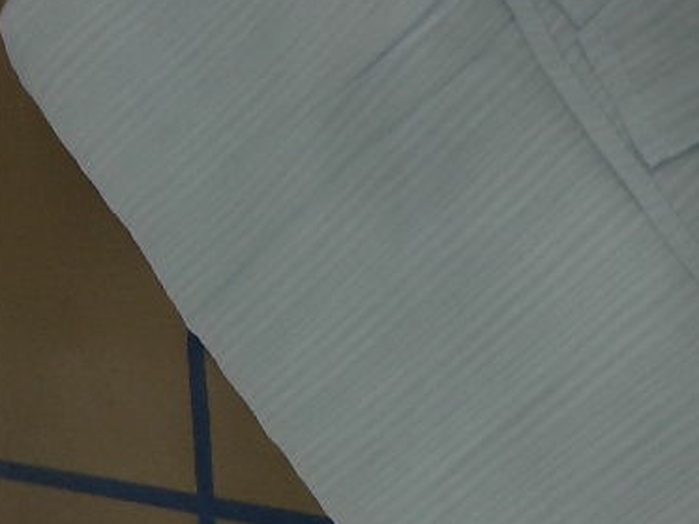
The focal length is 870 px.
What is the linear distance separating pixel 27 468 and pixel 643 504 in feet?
1.038

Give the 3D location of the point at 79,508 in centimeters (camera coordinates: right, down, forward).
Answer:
(-13.3, 12.2, 45.7)

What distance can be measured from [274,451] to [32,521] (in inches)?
6.35

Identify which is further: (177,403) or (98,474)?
(98,474)

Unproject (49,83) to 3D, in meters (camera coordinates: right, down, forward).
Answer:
(-0.134, -0.081, 0.400)

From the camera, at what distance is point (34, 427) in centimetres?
46.9

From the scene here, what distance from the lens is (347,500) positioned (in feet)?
1.190

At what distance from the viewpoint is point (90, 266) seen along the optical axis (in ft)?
1.427

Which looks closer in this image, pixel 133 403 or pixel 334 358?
pixel 334 358

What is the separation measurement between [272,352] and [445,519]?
0.098 meters

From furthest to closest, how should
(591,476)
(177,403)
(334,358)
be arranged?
(177,403)
(334,358)
(591,476)

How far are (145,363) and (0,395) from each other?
10.1 cm

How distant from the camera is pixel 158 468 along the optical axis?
16.94 inches

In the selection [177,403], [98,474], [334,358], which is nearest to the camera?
[334,358]

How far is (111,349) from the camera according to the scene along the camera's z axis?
43.7cm

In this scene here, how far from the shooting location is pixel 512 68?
32.2 centimetres

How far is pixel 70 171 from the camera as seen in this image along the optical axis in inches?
16.98

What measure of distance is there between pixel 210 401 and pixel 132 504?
74mm

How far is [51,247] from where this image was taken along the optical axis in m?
0.445

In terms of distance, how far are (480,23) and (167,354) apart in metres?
0.213

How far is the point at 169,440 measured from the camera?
0.426 metres

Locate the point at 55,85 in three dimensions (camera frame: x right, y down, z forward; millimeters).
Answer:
(-131, -80, 399)
